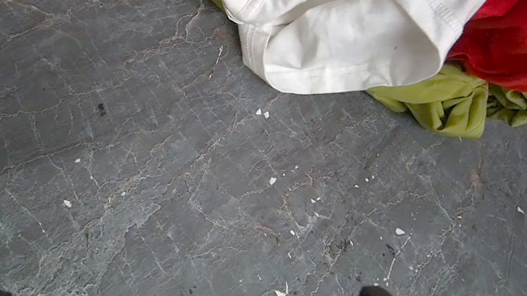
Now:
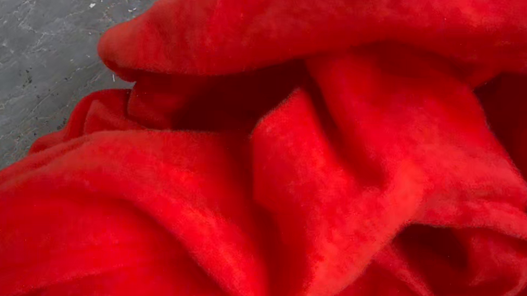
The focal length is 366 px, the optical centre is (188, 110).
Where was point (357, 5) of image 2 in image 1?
out of view
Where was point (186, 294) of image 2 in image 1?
moved
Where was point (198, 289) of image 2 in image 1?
moved
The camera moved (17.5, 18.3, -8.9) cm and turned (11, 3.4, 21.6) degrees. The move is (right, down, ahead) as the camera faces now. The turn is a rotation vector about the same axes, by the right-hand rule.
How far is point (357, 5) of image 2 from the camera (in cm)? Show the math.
In image 1: out of view, so can't triangulate
Depth: about 6.8 cm
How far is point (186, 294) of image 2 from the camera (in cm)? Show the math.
In image 1: it moved, so can't triangulate
Depth: about 6.9 cm
